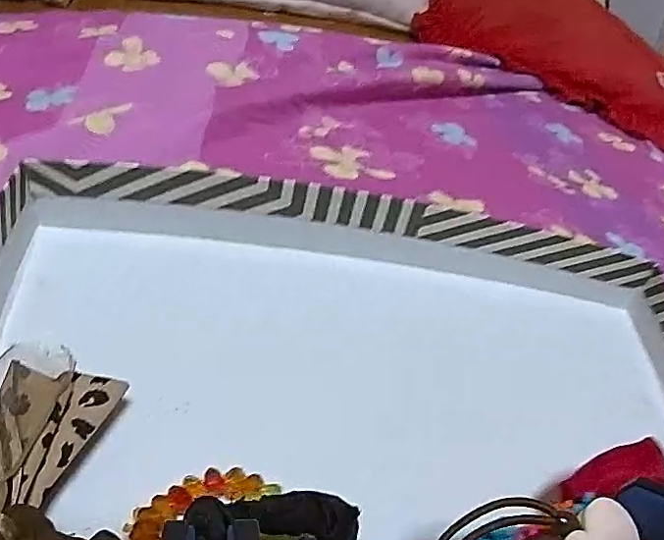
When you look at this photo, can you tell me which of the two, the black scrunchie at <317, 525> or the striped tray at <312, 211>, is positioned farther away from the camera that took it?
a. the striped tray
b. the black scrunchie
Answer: a
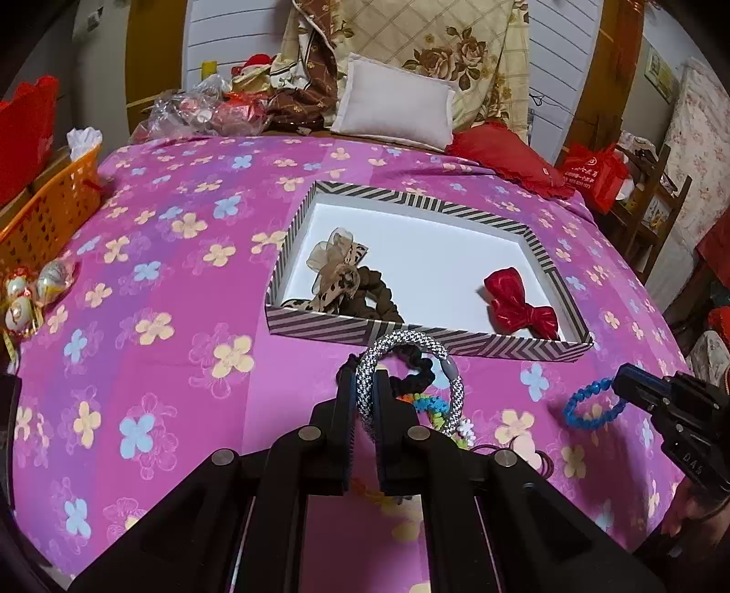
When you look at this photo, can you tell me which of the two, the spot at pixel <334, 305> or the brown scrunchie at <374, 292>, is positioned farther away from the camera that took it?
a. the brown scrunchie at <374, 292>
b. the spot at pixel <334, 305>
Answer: a
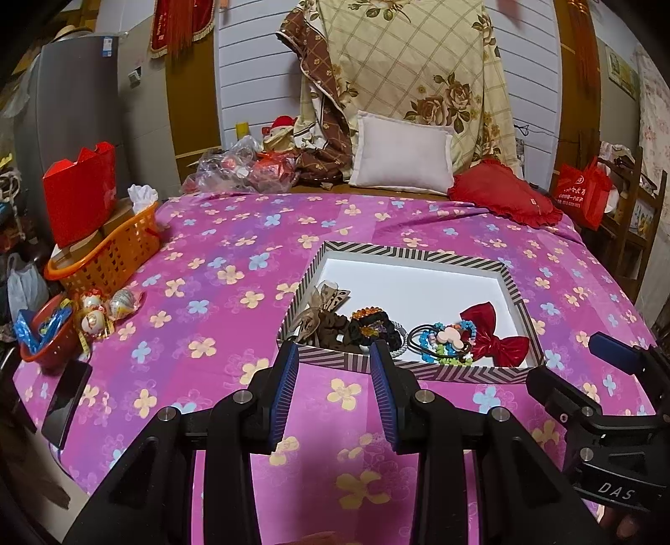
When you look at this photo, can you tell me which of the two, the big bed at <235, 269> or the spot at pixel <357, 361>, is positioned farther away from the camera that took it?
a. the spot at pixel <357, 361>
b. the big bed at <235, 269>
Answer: b
